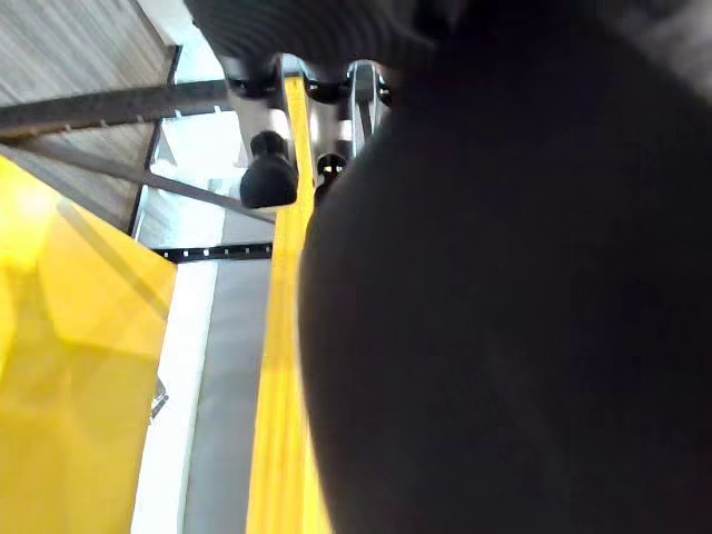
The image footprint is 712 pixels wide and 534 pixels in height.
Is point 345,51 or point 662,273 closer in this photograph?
point 662,273

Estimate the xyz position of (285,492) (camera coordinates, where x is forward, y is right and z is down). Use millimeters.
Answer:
(252, -56, 147)

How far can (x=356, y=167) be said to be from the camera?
0.078 m

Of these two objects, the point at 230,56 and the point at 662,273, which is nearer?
the point at 662,273

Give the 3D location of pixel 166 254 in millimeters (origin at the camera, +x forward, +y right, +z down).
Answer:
(754, -423, -71)

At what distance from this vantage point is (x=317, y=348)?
0.264ft

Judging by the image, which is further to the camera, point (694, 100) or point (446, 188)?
point (446, 188)

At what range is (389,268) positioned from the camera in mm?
69

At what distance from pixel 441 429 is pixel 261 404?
248mm

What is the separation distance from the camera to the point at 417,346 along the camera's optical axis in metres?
0.064

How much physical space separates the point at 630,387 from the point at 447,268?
3.1cm

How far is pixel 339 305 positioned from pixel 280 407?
0.743 ft

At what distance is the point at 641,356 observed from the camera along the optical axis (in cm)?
4.6

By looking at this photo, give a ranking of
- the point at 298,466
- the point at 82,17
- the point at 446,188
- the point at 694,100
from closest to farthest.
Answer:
the point at 694,100 → the point at 446,188 → the point at 298,466 → the point at 82,17

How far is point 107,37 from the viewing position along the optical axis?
0.910m

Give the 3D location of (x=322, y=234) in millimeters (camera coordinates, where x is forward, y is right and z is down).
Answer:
(87, -10, -13)

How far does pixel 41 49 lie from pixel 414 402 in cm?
112.2

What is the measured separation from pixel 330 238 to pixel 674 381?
65 mm

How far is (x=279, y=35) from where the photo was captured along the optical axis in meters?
0.069

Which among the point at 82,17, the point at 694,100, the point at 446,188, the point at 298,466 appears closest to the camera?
the point at 694,100

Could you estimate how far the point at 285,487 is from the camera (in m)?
0.253

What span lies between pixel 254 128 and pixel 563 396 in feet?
0.345

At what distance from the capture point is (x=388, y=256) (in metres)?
0.069
